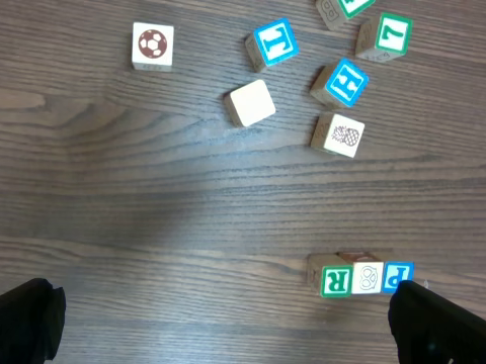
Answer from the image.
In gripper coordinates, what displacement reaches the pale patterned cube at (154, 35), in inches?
left 1.8 inches, up 2.5 inches, forward 7.9 inches
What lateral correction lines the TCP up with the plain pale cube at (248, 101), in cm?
right 2.8 centimetres
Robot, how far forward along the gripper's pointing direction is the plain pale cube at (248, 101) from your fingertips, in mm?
195 millimetres
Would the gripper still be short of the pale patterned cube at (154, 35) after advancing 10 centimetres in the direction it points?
yes
